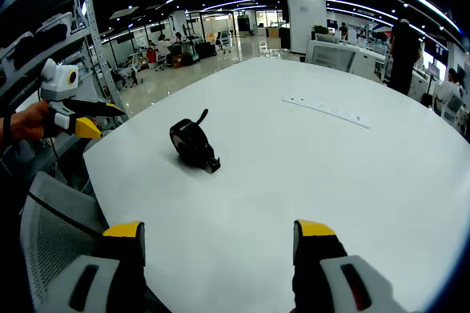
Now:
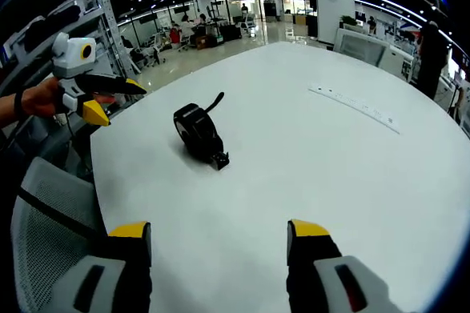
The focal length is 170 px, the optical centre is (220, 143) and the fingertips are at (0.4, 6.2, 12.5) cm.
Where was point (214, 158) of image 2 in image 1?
[208, 163]
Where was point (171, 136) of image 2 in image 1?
[165, 148]
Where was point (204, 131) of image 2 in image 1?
[199, 141]
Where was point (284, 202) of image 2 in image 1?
[276, 202]
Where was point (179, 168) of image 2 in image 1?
[175, 175]
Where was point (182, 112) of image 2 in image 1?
[179, 126]
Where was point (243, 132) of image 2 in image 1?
[229, 141]
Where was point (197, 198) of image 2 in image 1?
[193, 202]
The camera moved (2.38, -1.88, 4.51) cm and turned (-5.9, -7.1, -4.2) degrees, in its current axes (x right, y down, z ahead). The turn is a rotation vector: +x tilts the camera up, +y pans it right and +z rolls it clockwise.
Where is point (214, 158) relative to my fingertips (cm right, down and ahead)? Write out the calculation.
Same point in image 1: (208, 163)
Lens distortion: small
Without the rotation = (208, 163) rotated by (5.9, 7.1, 4.2) degrees = (228, 145)
Disparity in x = 228 - 214 = 14 px
Pixels from centre = 228 - 220 = 8 px
Depth = (focal length · move right - pixels from centre · move ahead) / disparity = (170 · 2.38 - 8 · 4.51) / 14 = (404.6 - 36.08) / 14 = 368.52 / 14 = 26.3 cm
Right of the camera = (x - centre x) · depth / focal length = (214 - 220) · 26.3 / 170 = -0.9 cm
Down from the camera = (y - centre y) · depth / focal length = (158 - 143) · 26.3 / 170 = 2.3 cm
From the fingertips = (right, down, depth) - fingertips = (-0.9, 2.3, 26.3) - (0.4, 6.2, 12.5) = (-1.3, -3.9, 13.8) cm
Is that point where the fingertips would close? no
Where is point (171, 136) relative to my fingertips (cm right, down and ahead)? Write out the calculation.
Same point in image 1: (165, 148)
Lens distortion: too large to triangulate
Estimated depth ≈ 35.8 cm
Right of the camera ≈ -10.7 cm
Down from the camera ≈ -1.6 cm
From the fingertips = (right, down, depth) - fingertips = (-10.7, -1.6, 35.8) - (0.4, 6.2, 12.5) = (-11.1, -7.8, 23.3) cm
Is that point where the fingertips would close? no
